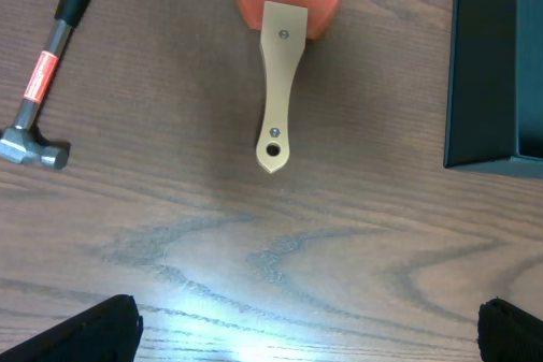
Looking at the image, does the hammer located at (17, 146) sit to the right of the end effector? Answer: no
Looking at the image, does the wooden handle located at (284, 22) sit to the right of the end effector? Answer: no
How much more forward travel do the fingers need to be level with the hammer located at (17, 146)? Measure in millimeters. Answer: 149
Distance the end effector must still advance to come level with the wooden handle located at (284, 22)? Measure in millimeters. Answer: 224
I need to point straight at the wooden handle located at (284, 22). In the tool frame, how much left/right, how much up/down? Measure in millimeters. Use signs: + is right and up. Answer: (-20, 73)
